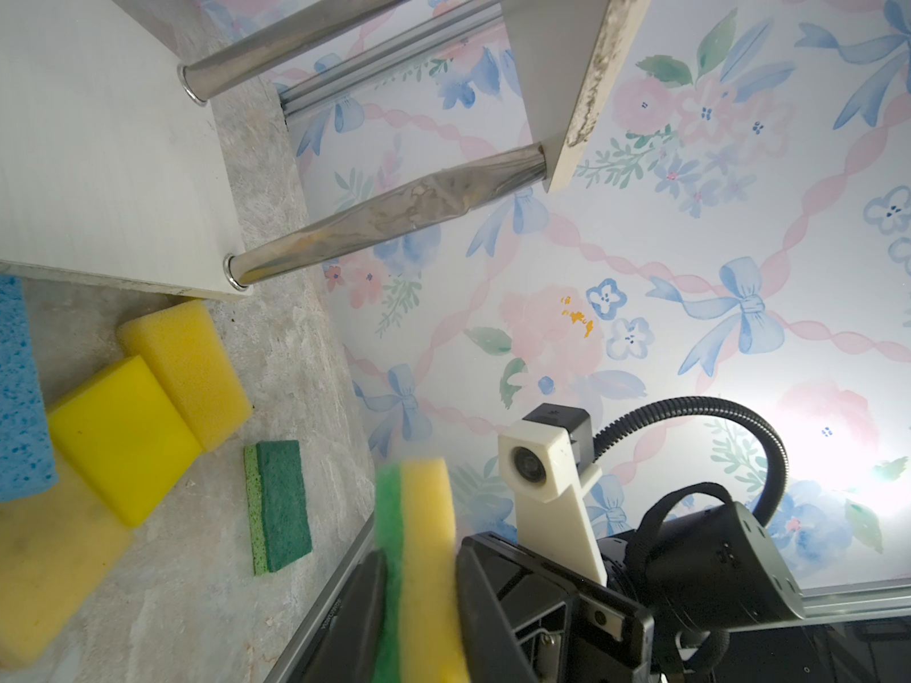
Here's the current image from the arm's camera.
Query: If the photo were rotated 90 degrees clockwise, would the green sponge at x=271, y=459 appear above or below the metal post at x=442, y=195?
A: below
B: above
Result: B: above
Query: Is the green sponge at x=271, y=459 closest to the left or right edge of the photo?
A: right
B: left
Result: B: left
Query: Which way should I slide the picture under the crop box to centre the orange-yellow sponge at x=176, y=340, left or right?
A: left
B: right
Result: B: right
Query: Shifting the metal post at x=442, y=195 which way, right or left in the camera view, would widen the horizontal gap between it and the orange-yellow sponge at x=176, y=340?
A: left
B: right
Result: B: right
